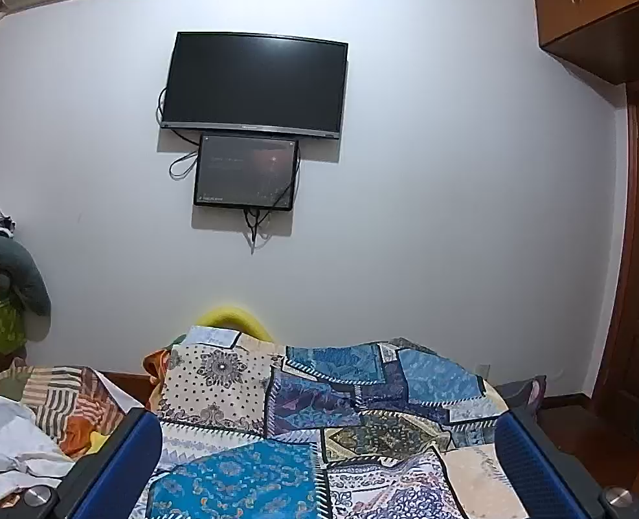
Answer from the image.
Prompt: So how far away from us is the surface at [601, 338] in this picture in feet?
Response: 6.3

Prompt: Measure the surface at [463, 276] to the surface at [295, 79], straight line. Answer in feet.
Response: 3.8

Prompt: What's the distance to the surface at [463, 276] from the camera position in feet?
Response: 5.9

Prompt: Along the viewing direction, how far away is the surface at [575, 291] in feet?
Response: 6.2

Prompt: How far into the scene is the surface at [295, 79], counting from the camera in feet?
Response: 5.0

